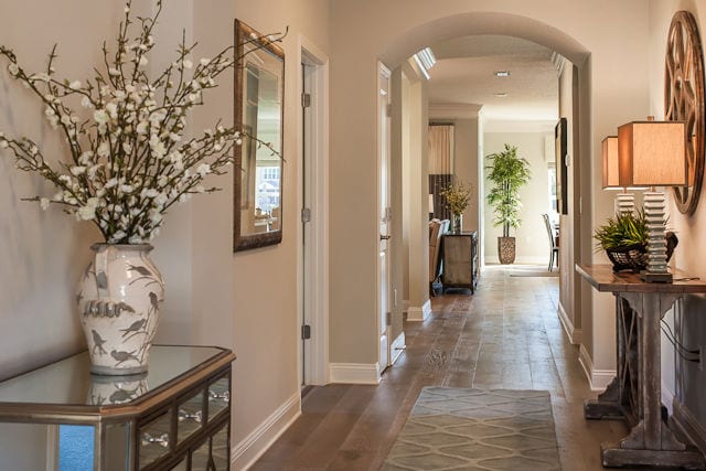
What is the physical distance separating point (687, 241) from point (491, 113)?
1054 cm

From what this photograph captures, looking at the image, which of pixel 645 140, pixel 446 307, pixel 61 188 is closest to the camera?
pixel 61 188

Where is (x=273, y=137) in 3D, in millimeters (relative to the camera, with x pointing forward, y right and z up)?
(3893, -397, 488)

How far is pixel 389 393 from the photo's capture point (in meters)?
5.00

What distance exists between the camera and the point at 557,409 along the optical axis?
4535mm

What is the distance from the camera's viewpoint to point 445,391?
16.5ft

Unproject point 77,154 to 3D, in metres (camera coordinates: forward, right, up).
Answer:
(2.00, -0.70, 0.21)

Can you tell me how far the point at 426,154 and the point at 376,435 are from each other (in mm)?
4779

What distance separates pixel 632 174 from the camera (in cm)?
347

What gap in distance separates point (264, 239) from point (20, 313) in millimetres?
1847

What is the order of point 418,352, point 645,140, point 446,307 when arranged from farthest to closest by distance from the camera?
point 446,307 → point 418,352 → point 645,140

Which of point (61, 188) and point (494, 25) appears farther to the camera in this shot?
point (494, 25)

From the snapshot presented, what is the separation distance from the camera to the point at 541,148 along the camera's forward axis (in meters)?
15.8

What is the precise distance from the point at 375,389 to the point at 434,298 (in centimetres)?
510

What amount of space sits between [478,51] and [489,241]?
8412 mm

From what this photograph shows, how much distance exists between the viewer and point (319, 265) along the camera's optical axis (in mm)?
5098

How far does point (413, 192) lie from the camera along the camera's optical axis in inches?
329

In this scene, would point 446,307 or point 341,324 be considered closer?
point 341,324

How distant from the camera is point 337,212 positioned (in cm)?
525

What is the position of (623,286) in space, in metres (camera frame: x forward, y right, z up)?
(3.35, 1.16, -0.22)

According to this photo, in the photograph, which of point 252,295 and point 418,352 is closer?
point 252,295

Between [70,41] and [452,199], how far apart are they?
33.3 feet

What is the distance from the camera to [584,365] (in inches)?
222
